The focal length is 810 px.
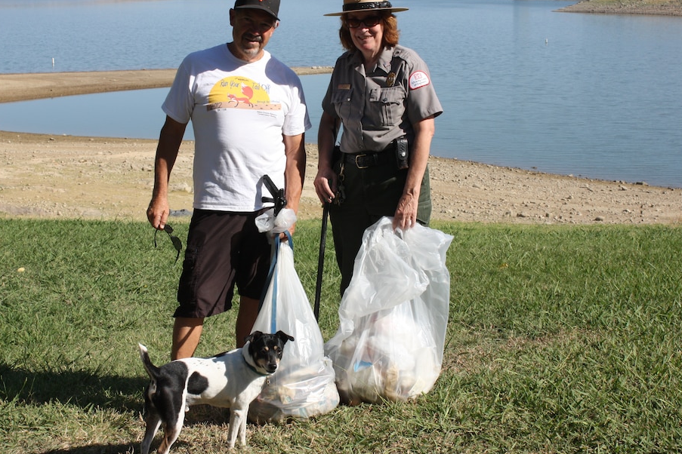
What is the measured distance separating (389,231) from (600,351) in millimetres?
1346

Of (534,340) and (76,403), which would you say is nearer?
(76,403)

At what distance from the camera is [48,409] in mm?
3590

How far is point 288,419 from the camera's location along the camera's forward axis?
356 cm

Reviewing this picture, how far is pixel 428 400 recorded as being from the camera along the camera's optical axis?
12.1 feet

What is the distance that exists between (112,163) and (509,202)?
7.00 m

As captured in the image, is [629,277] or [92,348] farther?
[629,277]

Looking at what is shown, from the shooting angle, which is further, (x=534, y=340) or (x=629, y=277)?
(x=629, y=277)

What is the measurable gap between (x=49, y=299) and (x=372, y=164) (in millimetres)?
2711

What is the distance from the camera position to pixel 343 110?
3.63 meters

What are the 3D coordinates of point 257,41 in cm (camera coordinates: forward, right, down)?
(342, -35, -79)

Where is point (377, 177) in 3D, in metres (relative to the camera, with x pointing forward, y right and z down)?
(3.66, 0.16, -0.22)

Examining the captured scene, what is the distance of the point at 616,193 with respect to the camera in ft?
47.6

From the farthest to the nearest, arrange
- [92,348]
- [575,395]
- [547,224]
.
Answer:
[547,224]
[92,348]
[575,395]

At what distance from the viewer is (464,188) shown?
14.3m

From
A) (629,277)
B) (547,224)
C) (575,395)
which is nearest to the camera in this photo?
(575,395)

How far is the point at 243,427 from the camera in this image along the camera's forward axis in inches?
130

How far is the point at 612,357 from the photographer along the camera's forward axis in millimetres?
4047

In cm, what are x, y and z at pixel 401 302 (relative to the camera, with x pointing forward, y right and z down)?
(372, 28, 35)

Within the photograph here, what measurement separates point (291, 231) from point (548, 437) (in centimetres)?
137

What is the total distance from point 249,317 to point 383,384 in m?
0.68

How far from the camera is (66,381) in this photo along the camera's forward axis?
12.9ft

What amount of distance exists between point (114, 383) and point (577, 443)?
218 centimetres
